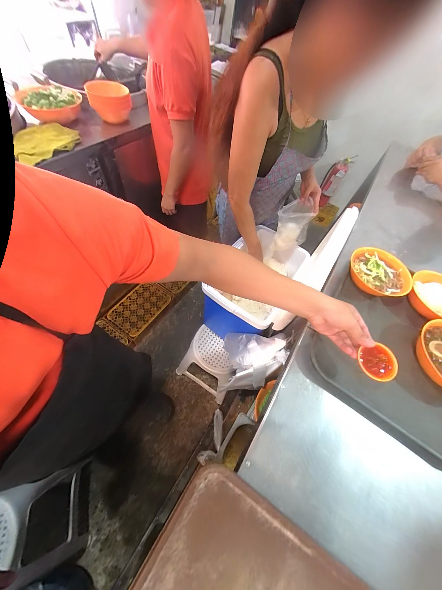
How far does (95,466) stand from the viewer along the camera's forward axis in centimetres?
102.3

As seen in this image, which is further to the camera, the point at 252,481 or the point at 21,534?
the point at 21,534

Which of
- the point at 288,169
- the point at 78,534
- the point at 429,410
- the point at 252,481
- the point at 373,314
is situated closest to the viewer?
the point at 252,481

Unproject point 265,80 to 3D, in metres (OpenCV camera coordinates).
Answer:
(0.101, -0.484, 0.459)

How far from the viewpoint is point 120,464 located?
1036 mm

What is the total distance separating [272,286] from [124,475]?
125.9 cm

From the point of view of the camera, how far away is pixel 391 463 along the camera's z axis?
0.38m

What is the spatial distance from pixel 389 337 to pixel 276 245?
0.52 meters

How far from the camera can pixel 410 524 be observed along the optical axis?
338 mm

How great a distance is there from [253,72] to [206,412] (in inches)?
55.96

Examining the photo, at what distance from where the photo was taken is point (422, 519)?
0.34 meters

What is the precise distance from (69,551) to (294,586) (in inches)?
41.78

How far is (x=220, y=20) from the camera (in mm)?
1242

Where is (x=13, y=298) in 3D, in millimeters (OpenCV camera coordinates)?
(-172, 3, 169)

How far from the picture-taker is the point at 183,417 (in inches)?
47.06

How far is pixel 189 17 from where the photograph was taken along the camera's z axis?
1.806 feet

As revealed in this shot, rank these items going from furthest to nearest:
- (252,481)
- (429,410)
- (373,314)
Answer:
(373,314) > (429,410) > (252,481)

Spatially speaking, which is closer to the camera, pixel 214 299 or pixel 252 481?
pixel 252 481

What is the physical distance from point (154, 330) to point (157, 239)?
4.125ft

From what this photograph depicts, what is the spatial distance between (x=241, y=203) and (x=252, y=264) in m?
0.41

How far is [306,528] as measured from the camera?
30.0 centimetres

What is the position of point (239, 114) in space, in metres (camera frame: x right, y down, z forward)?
(0.046, -0.450, 0.509)

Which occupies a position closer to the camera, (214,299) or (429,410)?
(429,410)
